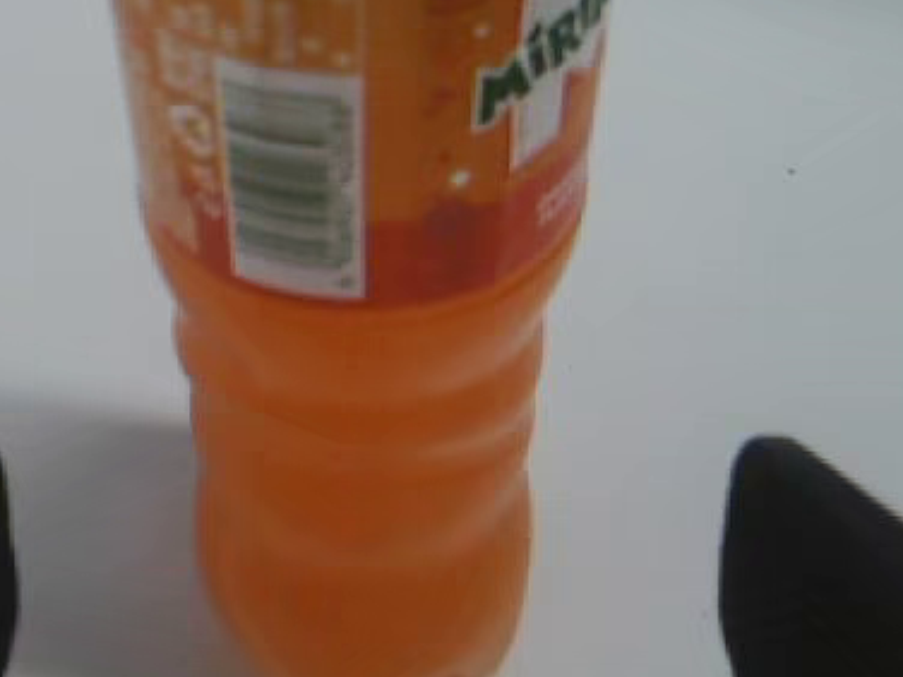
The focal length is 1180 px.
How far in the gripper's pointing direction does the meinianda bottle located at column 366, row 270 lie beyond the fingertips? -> 2.2cm
